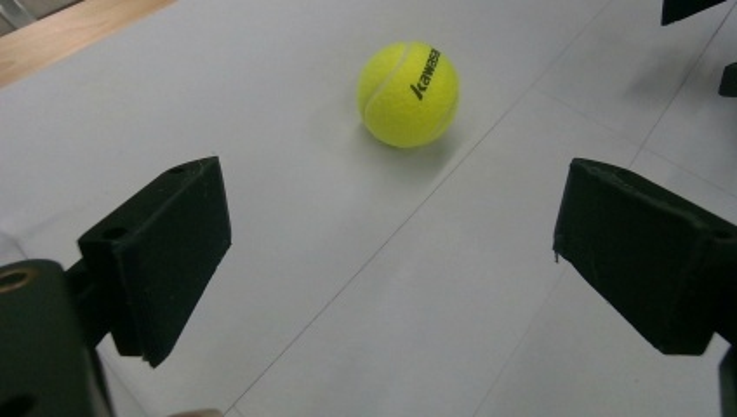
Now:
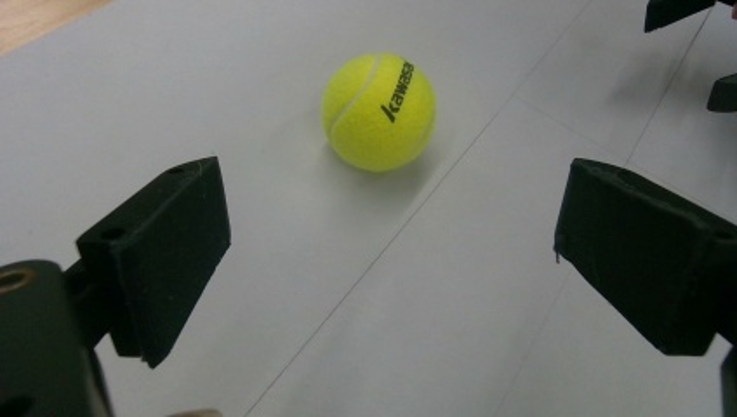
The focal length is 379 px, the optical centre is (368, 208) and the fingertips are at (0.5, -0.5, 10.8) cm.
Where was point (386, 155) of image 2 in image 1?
[414, 131]
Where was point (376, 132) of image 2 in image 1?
[405, 109]
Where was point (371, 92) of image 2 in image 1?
[401, 74]
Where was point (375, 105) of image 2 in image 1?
[405, 84]
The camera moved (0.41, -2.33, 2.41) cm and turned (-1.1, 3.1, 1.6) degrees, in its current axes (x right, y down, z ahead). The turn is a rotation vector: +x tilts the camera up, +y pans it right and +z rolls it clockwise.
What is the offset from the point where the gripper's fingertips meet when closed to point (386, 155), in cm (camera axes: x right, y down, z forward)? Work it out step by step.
Same point in image 1: (414, 131)
Lens distortion: small
Without the rotation = (414, 131) rotated by (1.1, -3.1, -1.6) degrees = (391, 123)
Shift in y = 123 - 155 = -32 px
Pixels from centre = 123 - 208 = -85 px
Depth = (focal length * move down - pixels from centre * move ahead) / shift = (379 * (-2.33) - (-85) * 2.41) / (-32) = (-883.07 - (-204.85)) / (-32) = -678.22 / (-32) = 21.2 cm
Right of the camera = (x - centre x) * depth / focal length = (386 - 368) * 21.2 / 379 = 1.0 cm
Down from the camera = (y - centre y) * depth / focal length = (155 - 208) * 21.2 / 379 = -3.0 cm
From the fingertips = (right, down, depth) - fingertips = (1.0, -3.0, 21.2) - (0.5, -0.5, 10.8) = (0.5, -2.5, 10.4) cm
Would the fingertips close on that exact spot? no
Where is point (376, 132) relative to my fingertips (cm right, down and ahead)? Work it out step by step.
Same point in image 1: (405, 109)
Lens distortion: small
Without the rotation = (405, 109) rotated by (1.1, -3.1, -1.6) degrees = (382, 101)
Shift in y = 101 - 132 = -31 px
Pixels from centre = 101 - 208 = -107 px
Depth = (focal length * move down - pixels from centre * move ahead) / shift = (379 * (-2.33) - (-107) * 2.41) / (-31) = (-883.07 - (-257.87)) / (-31) = -625.2 / (-31) = 20.2 cm
Right of the camera = (x - centre x) * depth / focal length = (376 - 368) * 20.2 / 379 = 0.4 cm
Down from the camera = (y - centre y) * depth / focal length = (132 - 208) * 20.2 / 379 = -4.1 cm
From the fingertips = (right, down, depth) - fingertips = (0.4, -4.1, 20.2) - (0.5, -0.5, 10.8) = (-0.1, -3.6, 9.4) cm
Would the fingertips close on that exact spot? no
